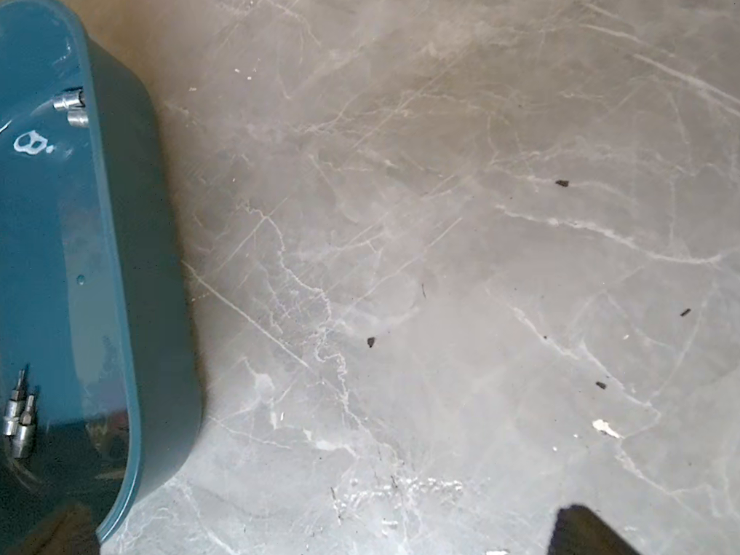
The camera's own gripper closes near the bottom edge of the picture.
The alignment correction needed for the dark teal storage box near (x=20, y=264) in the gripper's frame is 19 cm left and 6 cm down.
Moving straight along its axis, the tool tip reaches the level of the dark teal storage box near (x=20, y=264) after 21 cm.
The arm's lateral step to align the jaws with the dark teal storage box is 19 cm left.
